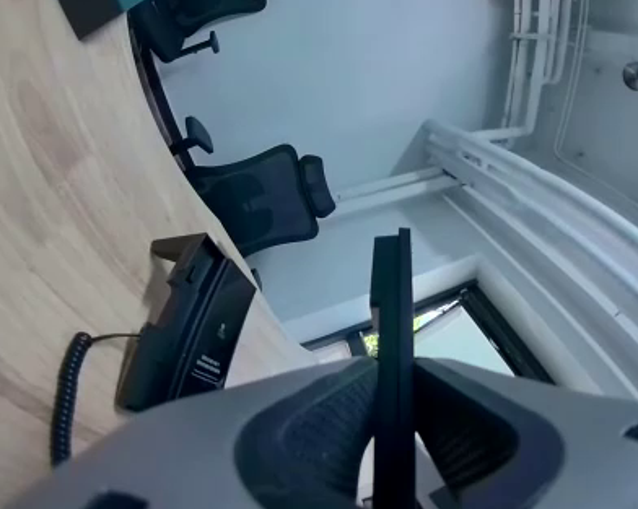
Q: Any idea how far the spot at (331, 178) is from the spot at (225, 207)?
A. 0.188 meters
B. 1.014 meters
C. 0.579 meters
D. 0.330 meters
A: B
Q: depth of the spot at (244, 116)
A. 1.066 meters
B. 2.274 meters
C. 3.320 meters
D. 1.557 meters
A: D
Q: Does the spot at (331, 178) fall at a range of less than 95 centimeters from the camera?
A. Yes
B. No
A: B
